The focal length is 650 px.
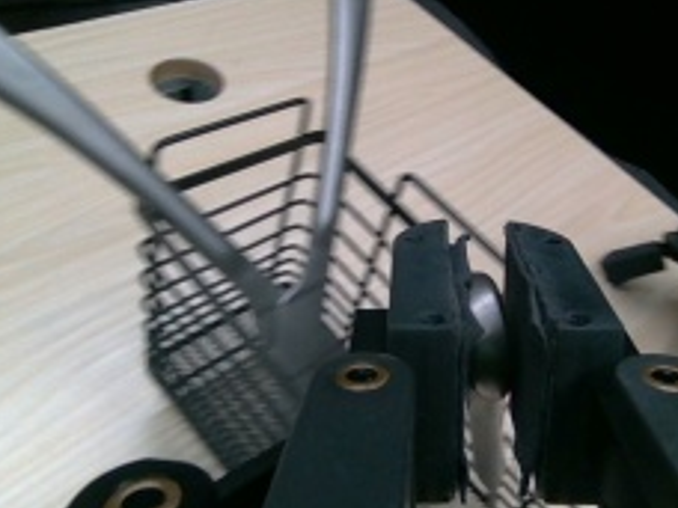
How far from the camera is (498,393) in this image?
0.094 metres

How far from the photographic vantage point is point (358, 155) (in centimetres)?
44.7

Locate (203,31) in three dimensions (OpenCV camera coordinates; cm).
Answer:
(-10.0, -16.8, 50.1)

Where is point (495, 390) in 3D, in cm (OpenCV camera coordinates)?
(2.3, 2.0, 9.4)

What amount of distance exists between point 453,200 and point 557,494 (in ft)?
1.201

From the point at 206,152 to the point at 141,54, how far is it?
4.12 inches

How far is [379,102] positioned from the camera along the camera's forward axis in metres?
0.488

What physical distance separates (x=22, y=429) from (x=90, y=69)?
0.251 m

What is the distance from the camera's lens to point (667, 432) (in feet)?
0.187

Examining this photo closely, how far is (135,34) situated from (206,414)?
0.997 ft

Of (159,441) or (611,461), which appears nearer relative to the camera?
(611,461)

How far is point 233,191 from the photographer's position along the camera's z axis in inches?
15.97

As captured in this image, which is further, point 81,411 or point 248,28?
point 248,28

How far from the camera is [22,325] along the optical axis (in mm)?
328

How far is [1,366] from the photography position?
31.3 centimetres

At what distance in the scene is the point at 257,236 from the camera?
386 millimetres

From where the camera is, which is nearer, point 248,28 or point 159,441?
point 159,441

